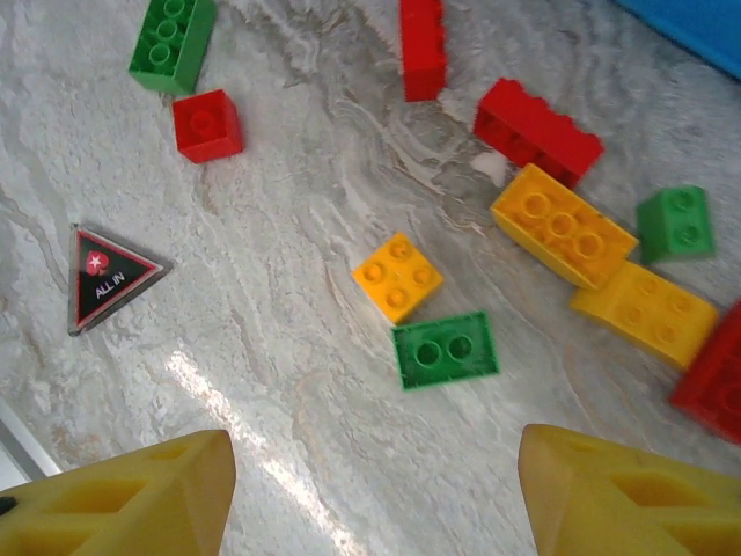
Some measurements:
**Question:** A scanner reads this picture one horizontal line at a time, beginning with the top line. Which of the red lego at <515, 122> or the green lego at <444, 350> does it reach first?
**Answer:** the red lego

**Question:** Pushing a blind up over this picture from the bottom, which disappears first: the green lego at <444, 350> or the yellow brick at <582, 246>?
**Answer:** the green lego

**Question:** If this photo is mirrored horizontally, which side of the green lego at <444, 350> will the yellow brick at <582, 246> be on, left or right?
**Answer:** left

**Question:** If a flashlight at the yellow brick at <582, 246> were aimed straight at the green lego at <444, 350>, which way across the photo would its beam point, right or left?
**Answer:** left

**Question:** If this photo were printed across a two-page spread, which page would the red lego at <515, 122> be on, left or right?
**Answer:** right

